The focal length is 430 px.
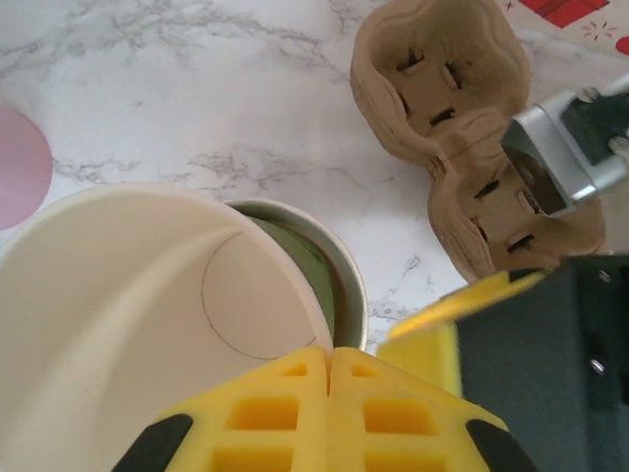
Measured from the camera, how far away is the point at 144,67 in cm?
36.6

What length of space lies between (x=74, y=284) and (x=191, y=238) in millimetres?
40

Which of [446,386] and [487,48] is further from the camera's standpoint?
[487,48]

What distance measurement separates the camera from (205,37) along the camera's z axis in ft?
1.196

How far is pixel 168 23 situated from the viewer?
36.7cm

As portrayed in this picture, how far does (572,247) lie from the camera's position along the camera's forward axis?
273 mm

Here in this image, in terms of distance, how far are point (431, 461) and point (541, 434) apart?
8.1 cm

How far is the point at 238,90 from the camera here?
361 mm

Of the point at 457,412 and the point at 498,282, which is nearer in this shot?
the point at 457,412

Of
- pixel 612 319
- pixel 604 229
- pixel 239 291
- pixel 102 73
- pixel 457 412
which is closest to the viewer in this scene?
pixel 457 412

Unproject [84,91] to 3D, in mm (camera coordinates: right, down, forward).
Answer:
(-196, -124, 368)

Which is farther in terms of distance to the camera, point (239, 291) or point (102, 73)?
point (102, 73)

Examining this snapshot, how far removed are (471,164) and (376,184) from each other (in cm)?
9.2

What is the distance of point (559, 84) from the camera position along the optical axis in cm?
34.7

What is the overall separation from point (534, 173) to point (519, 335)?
0.079m

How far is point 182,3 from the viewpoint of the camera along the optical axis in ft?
1.203

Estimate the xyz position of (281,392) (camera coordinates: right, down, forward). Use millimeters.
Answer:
(-5, 26, 70)

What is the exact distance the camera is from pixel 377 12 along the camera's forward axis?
27.5 centimetres

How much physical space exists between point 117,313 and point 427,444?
12.4 centimetres

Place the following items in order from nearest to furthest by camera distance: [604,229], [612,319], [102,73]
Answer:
[612,319] → [604,229] → [102,73]

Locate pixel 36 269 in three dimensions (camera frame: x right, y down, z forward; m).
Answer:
(-0.075, 0.009, 0.116)

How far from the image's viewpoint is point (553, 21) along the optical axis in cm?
33.3

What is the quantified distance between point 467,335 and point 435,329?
1.0cm
